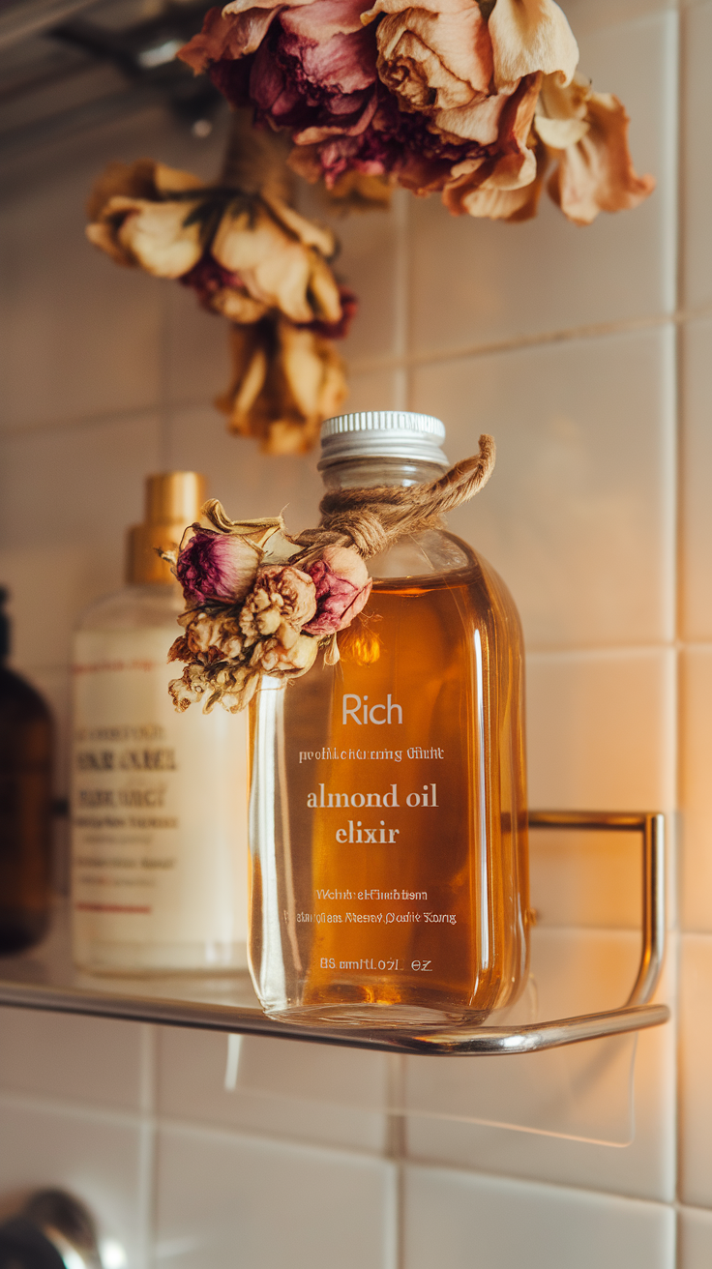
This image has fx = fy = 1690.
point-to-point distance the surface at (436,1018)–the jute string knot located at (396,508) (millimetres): 116
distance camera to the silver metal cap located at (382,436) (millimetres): 394
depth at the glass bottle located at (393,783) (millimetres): 382
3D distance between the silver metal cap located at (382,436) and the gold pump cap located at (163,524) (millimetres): 106
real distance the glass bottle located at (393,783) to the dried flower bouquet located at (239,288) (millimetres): 158
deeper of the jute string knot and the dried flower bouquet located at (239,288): dried flower bouquet
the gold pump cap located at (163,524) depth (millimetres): 479
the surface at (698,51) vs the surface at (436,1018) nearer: surface at (436,1018)
